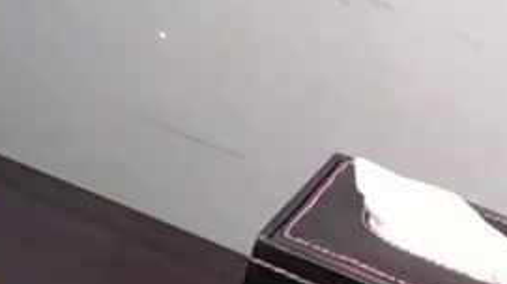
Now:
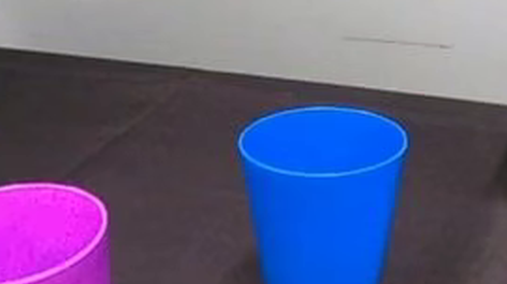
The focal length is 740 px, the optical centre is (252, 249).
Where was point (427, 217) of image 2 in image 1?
out of view
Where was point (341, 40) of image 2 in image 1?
[134, 118]
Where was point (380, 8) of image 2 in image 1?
[179, 98]
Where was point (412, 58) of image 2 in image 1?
[201, 157]
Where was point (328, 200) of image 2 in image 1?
out of view
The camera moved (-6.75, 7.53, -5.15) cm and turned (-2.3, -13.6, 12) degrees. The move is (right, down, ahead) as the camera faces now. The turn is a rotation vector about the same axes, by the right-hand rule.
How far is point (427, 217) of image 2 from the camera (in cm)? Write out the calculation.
Match in image 1: out of view, so can't triangulate
Depth ≈ 38.6 cm
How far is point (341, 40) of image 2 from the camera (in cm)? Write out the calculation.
Match in image 1: (134, 118)
Lens distortion: small
With the camera's turn undone = (134, 118) rotated by (2.3, 13.6, -12) degrees = (282, 98)
Parallax in x = 282 − 341 = -59 px
Pixels from centre = 282 − 252 = 30 px
Depth = (focal length × move right − pixels from centre × move ahead) / parallax = (740 × (-6.75) − 30 × (-5.15)) / (-59) = (-4995 − (-154.5)) / (-59) = -4840.5 / (-59) = 82.0 cm
